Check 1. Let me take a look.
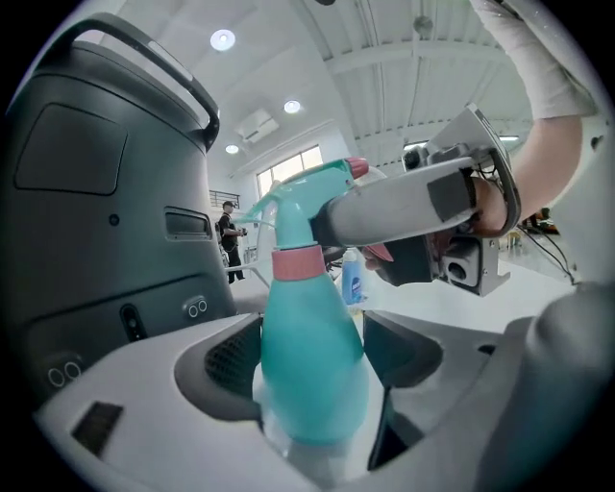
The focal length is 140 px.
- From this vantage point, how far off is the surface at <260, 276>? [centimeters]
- It's 51 centimeters away.
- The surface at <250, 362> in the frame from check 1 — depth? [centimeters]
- I'd say 8 centimeters.
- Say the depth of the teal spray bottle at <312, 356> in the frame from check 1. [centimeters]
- It's about 8 centimeters away.
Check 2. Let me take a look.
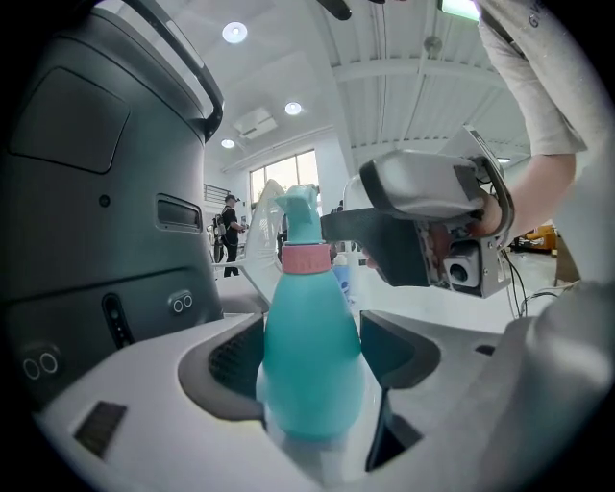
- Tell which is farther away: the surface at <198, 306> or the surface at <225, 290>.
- The surface at <225, 290> is farther.
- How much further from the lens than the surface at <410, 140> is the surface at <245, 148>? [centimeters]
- About 250 centimeters.
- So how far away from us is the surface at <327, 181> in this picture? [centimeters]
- About 454 centimeters from the camera.
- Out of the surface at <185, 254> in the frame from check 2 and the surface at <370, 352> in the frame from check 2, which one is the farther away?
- The surface at <185, 254> in the frame from check 2 is the farther one.
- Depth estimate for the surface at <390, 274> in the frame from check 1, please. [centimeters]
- It's roughly 11 centimeters from the lens.
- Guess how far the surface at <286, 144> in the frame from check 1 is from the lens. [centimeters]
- Its depth is about 450 centimeters.
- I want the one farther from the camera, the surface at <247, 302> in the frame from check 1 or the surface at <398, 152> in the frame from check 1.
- The surface at <398, 152> in the frame from check 1 is further away.
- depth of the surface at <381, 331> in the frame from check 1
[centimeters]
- Maybe 8 centimeters.
